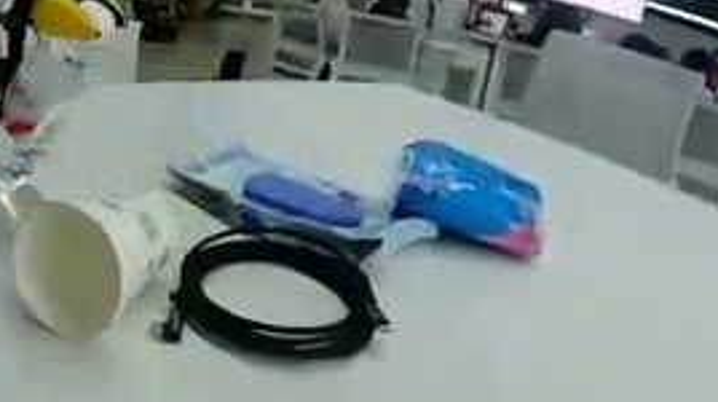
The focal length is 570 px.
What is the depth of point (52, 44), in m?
0.371
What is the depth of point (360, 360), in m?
0.306
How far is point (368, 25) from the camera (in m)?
3.002
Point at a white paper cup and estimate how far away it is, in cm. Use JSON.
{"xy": [87, 255], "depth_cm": 27.3}
